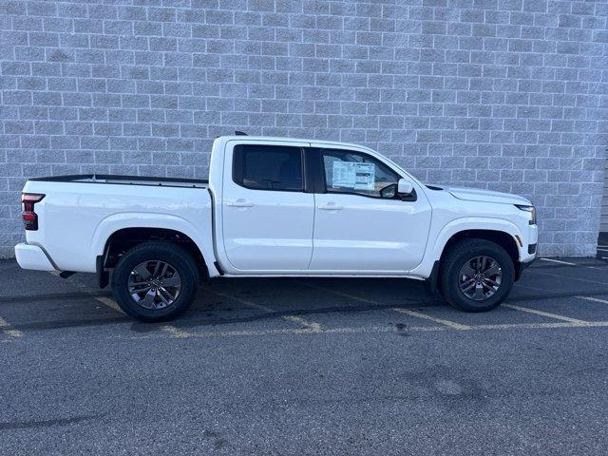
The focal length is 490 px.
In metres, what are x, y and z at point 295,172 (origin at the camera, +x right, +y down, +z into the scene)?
(-0.09, -0.60, 5.37)

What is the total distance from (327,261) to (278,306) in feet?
3.09

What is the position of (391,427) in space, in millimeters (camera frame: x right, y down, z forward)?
(583, 1327, 3279)

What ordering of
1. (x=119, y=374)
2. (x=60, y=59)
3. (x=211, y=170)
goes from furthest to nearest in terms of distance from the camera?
1. (x=60, y=59)
2. (x=211, y=170)
3. (x=119, y=374)

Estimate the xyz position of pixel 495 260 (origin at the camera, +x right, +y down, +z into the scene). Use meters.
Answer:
(2.17, 0.37, 5.61)

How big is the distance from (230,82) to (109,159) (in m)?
2.37

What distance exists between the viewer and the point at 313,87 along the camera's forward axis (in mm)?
8383

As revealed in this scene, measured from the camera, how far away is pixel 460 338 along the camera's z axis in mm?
4898

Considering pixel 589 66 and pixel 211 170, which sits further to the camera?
pixel 589 66

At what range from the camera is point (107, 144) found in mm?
8148

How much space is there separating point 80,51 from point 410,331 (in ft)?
22.0

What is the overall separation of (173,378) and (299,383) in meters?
1.01

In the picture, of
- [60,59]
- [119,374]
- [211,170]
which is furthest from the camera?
[60,59]

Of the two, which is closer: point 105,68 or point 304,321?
point 304,321

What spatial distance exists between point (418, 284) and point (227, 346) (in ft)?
11.2

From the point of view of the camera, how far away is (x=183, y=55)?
8.08 m

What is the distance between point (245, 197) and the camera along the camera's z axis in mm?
5168

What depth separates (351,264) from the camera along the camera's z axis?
5430mm

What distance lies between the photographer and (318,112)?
27.7 ft

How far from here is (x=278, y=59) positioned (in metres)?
8.26

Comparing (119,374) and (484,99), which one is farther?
(484,99)

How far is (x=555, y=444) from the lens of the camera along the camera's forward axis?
10.2 ft

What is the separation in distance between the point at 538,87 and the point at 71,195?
7.86m
